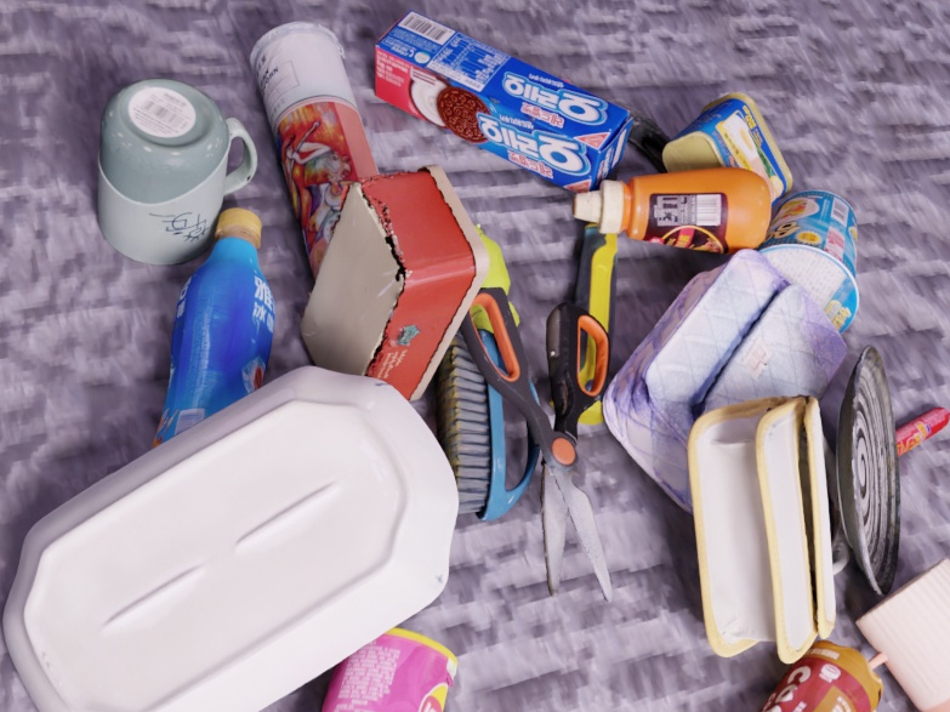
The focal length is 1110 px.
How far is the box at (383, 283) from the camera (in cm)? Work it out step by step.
Edge pixels: (438, 166), (357, 375)
Real size across the line of sight: about 14.4 cm
Size in the image = sqrt((438 - 357)^2 + (375 - 166)^2) = 224 px
Distance from the camera = focal length * real size / size in the image = 1110 * 14.4 / 224 = 71.4 cm
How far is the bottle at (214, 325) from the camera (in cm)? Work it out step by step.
Edge pixels: (237, 207), (202, 421)
Real size across the line of sight: about 14.1 cm
Size in the image = sqrt((237 - 202)^2 + (421 - 207)^2) = 217 px
Distance from the camera = focal length * real size / size in the image = 1110 * 14.1 / 217 = 72.1 cm
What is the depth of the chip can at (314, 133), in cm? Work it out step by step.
Edge pixels: (258, 39), (322, 260)
Real size across the line of sight: about 17.0 cm
Size in the image = sqrt((322 - 258)^2 + (260 - 39)^2) = 230 px
Distance from the camera = focal length * real size / size in the image = 1110 * 17.0 / 230 = 82.0 cm
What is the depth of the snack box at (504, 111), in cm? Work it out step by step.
Edge pixels: (376, 45), (621, 160)
Real size across the line of sight: about 21.6 cm
Size in the image = sqrt((621 - 376)^2 + (160 - 45)^2) = 271 px
Distance from the camera = focal length * real size / size in the image = 1110 * 21.6 / 271 = 88.5 cm
